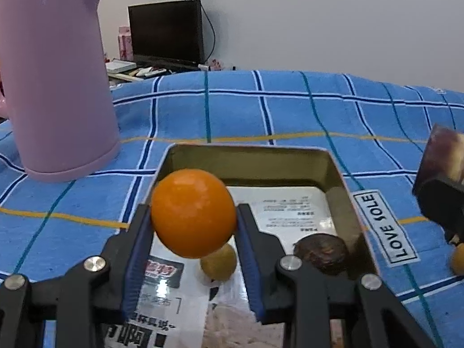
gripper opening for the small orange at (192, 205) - 3.4 centimetres
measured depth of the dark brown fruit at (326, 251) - 15.4 centimetres
